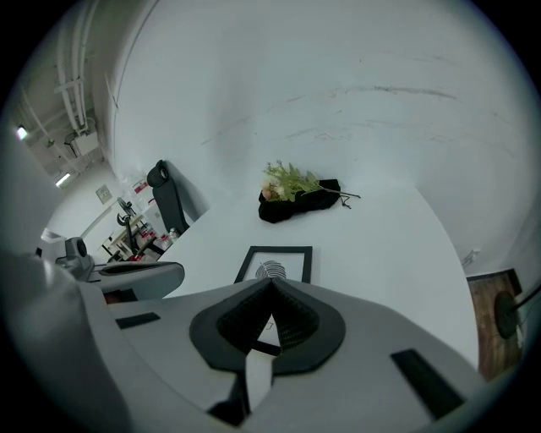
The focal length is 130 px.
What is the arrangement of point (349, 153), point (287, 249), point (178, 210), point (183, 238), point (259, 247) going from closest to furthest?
point (287, 249), point (259, 247), point (349, 153), point (183, 238), point (178, 210)

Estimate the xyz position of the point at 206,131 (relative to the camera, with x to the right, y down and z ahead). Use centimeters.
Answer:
(-30.7, -39.8, 50.0)

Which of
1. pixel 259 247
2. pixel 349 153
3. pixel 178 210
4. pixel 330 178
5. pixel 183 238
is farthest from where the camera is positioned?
pixel 178 210

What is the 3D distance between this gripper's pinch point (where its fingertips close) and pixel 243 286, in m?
0.022

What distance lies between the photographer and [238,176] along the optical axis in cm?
59.7

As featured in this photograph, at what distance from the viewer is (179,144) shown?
24.25 inches

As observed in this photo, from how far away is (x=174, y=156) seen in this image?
0.702 meters

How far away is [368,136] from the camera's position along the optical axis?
0.291 m

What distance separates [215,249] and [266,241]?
0.557ft

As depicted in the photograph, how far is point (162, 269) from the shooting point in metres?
0.097

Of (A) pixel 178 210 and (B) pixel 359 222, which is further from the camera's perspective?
(A) pixel 178 210

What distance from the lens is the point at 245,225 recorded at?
0.424 metres

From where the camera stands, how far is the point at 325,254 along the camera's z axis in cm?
25.7

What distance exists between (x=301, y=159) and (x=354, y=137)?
0.191 metres

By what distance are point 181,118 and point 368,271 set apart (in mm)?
953

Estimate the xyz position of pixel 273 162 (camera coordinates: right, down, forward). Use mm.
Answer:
(7, -196, 452)

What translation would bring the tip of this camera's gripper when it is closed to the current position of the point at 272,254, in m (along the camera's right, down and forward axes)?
(0.009, 0.037, 0.176)

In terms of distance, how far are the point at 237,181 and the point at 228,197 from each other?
107mm

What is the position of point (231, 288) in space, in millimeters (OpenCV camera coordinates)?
(-30, 55, 86)

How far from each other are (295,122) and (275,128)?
7.3 cm

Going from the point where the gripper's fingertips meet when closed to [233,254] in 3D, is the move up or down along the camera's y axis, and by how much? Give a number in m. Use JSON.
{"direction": "down", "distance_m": 0.054}

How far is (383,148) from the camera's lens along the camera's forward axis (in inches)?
11.39

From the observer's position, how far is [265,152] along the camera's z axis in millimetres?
468

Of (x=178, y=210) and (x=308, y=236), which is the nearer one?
(x=308, y=236)

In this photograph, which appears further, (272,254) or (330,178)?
(330,178)

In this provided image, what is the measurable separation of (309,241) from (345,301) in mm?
236

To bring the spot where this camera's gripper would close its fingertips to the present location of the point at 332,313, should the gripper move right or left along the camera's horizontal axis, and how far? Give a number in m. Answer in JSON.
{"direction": "right", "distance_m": 0.040}
